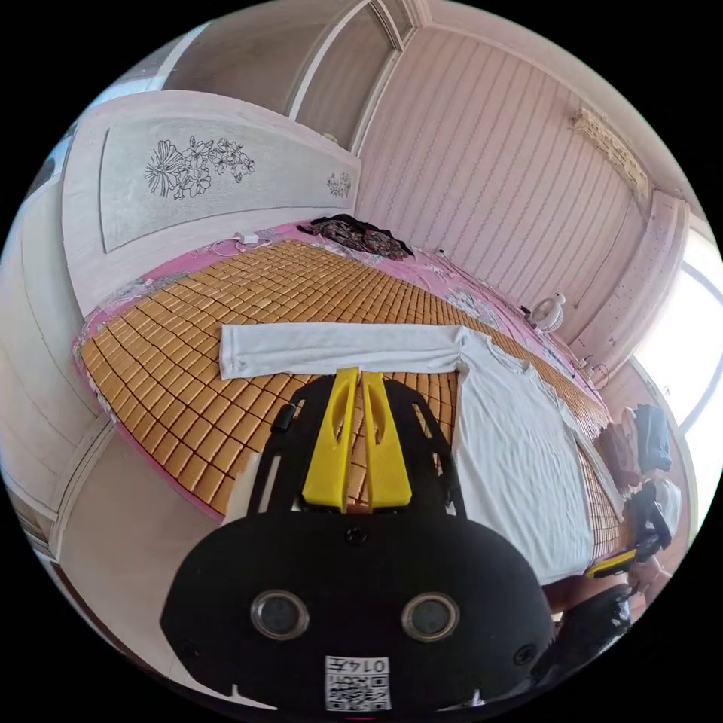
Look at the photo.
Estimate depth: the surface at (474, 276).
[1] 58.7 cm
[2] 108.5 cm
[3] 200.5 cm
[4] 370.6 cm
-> [3] 200.5 cm
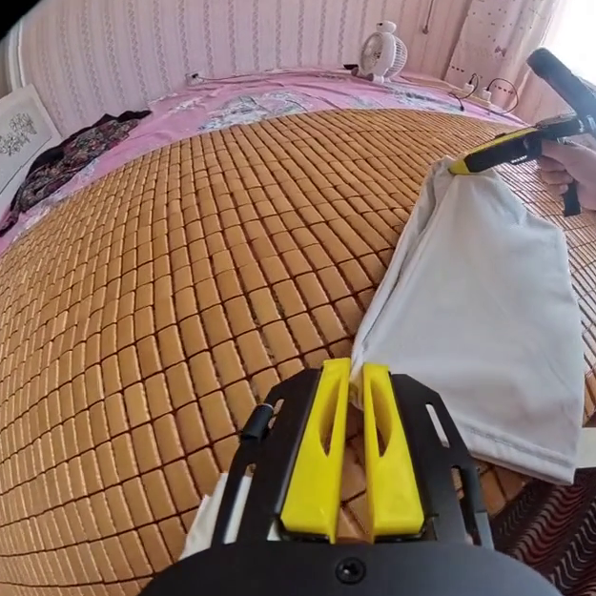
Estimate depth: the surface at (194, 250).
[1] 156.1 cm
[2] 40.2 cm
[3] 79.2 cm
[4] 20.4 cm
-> [2] 40.2 cm
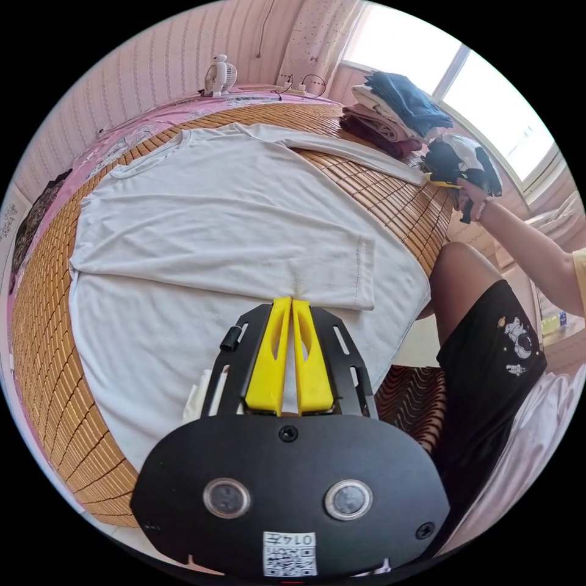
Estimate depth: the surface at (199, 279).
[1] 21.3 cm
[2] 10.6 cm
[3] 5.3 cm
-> [1] 21.3 cm
